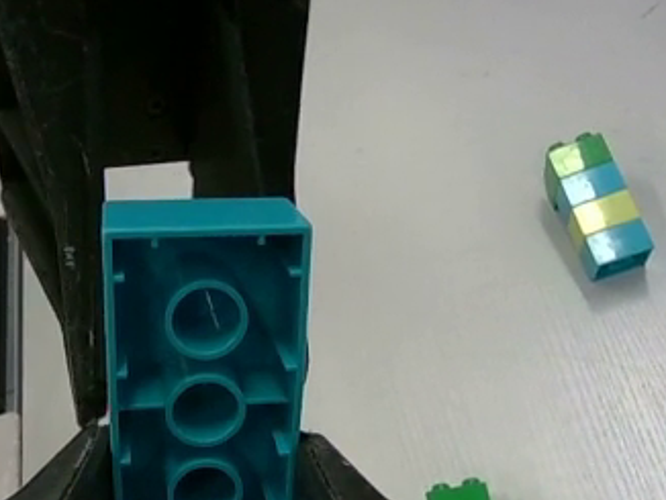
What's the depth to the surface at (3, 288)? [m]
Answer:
Looks like 0.623 m.
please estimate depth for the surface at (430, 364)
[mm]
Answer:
It's 500 mm away.
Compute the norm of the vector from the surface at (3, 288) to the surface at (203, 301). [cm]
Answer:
55.4 cm
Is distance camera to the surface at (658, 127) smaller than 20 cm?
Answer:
No
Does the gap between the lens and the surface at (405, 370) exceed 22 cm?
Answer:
Yes
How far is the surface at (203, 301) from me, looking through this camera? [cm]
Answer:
12.8 cm.
